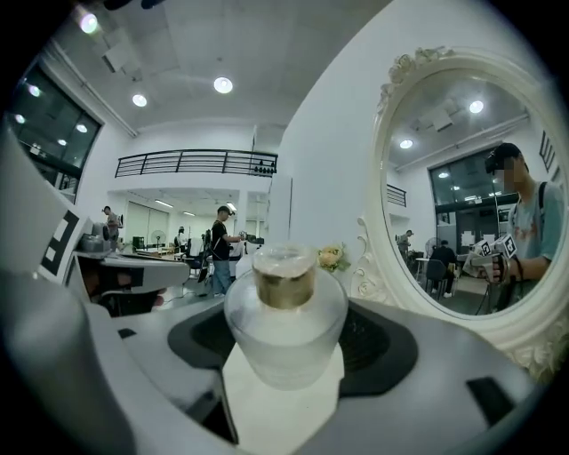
- From the camera's point of view, which is nearer: the spot at x=308, y=184 or the spot at x=244, y=131?
- The spot at x=308, y=184
- What depth does the camera see the spot at x=218, y=288 at in meters?
- 2.17 m
- which one is more distant the spot at x=295, y=118 or the spot at x=356, y=221
- The spot at x=295, y=118
- Guess how far the spot at x=192, y=245 is from the lens. I need it in meters.
- 2.68 m
